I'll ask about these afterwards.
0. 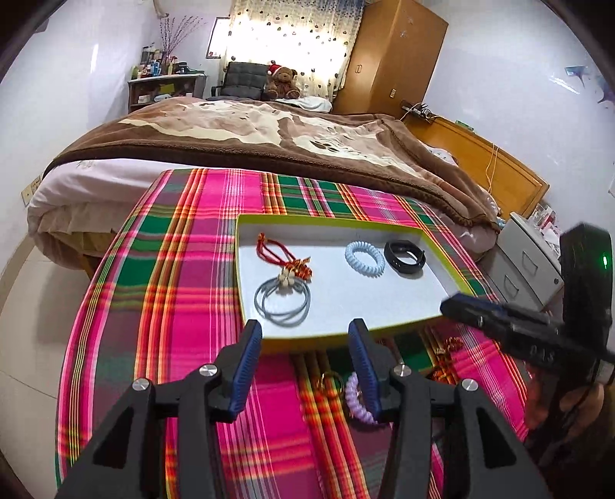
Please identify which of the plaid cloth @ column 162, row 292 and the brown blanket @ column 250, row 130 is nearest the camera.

the plaid cloth

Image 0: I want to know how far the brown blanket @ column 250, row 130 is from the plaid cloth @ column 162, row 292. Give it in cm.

81.9 cm

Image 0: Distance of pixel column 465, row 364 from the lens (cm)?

20.9 cm

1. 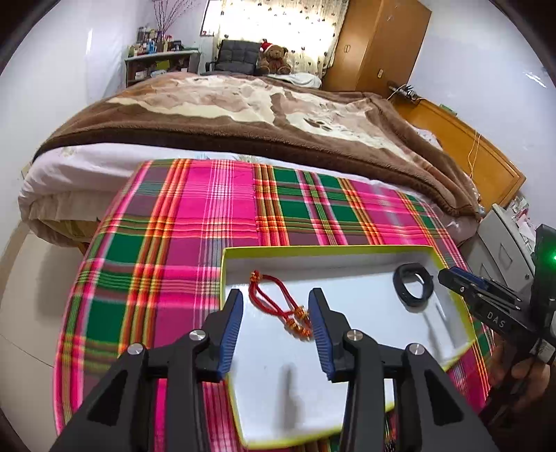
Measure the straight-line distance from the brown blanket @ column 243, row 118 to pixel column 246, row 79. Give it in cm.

97.2 cm

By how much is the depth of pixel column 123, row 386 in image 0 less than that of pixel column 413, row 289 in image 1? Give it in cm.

10.6 cm

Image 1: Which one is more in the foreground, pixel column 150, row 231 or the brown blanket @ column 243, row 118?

pixel column 150, row 231

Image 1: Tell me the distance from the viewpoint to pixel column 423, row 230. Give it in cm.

31.7 cm

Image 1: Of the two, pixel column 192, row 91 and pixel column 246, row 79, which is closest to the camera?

pixel column 192, row 91

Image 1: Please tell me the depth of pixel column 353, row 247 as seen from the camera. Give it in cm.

20.4 cm

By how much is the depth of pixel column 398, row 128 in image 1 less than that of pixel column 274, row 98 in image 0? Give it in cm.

88.0 cm

